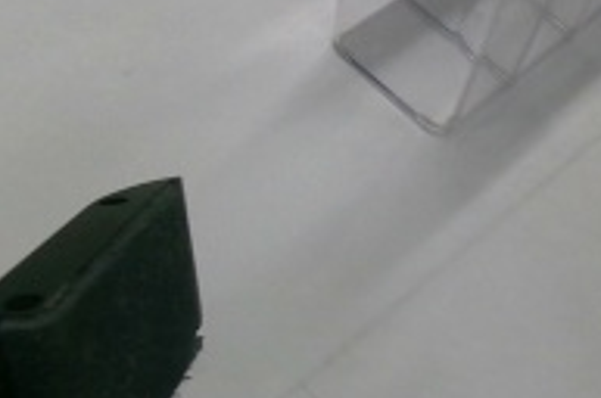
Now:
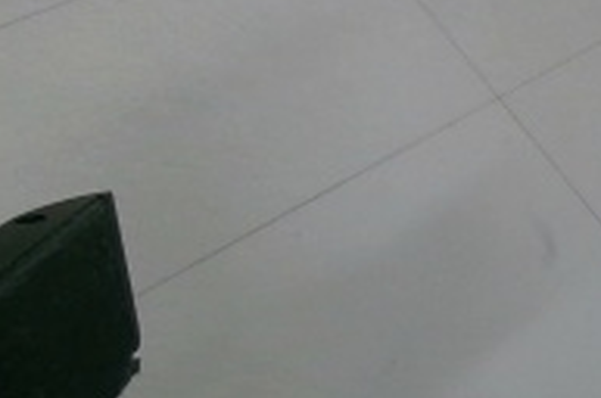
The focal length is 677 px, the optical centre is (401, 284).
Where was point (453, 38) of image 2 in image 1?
out of view
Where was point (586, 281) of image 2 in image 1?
out of view
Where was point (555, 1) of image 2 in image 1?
out of view
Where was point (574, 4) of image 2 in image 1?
out of view
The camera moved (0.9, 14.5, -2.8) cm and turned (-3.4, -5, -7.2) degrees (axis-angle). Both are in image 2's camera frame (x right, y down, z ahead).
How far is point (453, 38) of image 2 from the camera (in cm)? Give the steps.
In image 1: out of view, so can't triangulate
Depth by eye ≈ 21.3 cm
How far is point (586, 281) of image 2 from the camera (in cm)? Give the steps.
In image 1: out of view, so can't triangulate
Depth by eye ≈ 18.9 cm
